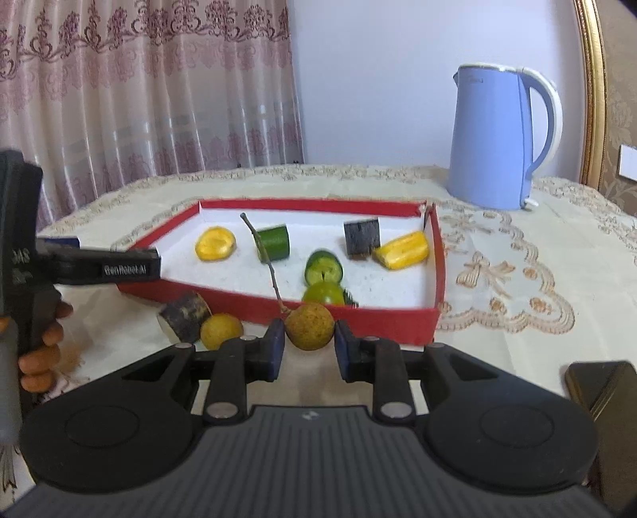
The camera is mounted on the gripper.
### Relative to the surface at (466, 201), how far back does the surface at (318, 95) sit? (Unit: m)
Around 0.818 metres

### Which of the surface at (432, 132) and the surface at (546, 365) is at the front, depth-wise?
The surface at (546, 365)

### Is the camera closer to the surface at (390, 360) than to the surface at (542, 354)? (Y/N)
Y

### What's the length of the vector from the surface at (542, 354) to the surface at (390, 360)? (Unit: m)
Around 0.173 metres

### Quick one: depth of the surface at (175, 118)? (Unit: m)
Around 0.991 metres

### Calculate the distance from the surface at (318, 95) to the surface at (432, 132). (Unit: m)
Around 0.555 metres

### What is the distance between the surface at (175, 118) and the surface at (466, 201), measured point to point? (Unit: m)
Around 1.054 metres

